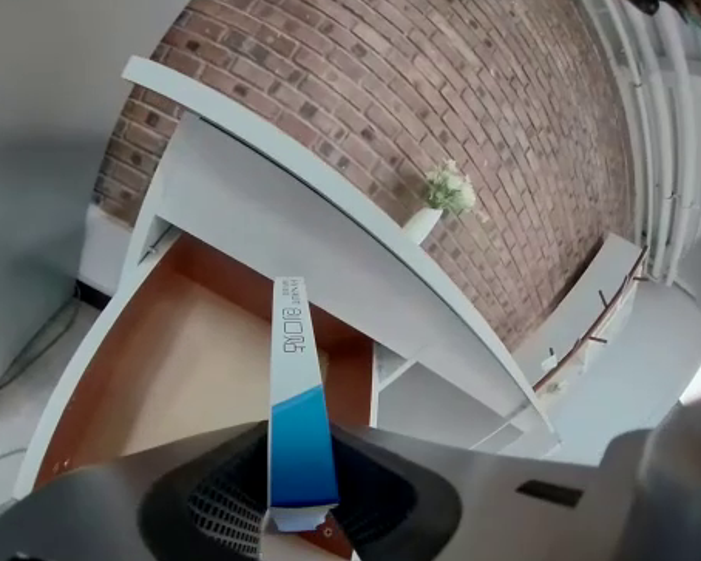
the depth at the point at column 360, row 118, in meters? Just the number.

0.616

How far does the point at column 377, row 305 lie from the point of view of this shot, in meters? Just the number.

0.213

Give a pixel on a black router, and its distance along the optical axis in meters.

Not found.

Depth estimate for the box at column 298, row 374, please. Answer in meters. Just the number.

0.098

